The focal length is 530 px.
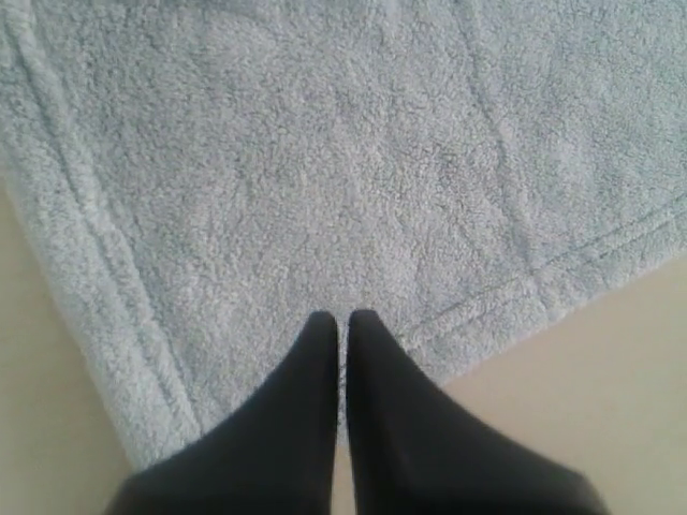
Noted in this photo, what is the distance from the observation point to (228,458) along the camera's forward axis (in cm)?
6.0

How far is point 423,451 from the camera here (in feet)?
0.206

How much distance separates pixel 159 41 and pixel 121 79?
15 mm

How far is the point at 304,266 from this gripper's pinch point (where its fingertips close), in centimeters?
5.8

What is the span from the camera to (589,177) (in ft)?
0.703

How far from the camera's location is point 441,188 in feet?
0.626

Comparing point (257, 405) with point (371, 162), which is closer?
point (257, 405)

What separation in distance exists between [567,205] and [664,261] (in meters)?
0.056

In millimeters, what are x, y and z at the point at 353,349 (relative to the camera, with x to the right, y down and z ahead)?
(2, 22, 98)

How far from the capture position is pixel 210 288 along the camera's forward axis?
160 mm

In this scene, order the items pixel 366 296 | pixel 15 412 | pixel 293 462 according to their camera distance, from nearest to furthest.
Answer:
1. pixel 293 462
2. pixel 15 412
3. pixel 366 296

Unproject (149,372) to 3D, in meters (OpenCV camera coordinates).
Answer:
(-0.057, 0.041, 0.157)

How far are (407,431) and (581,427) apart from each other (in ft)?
0.607

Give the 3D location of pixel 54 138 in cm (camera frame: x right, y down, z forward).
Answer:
(-7.6, -2.5, 14.2)

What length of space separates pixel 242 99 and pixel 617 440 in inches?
8.11

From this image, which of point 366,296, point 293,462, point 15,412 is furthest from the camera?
point 366,296

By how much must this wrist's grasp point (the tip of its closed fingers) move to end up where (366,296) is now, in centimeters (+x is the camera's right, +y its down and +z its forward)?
(0.7, -1.0, 6.1)

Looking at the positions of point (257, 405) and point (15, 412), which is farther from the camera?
point (15, 412)

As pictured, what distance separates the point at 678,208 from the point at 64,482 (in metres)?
0.253

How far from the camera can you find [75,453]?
15.3 cm

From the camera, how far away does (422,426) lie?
0.230 feet

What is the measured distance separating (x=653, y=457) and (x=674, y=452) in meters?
0.013

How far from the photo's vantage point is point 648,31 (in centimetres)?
22.1

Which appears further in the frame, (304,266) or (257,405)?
(304,266)

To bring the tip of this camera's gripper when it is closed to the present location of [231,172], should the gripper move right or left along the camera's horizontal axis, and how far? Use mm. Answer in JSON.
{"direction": "left", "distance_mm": 34}

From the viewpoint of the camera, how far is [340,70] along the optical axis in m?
0.167

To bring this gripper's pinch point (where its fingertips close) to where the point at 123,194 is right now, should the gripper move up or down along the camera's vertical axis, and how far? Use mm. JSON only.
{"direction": "up", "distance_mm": 43}
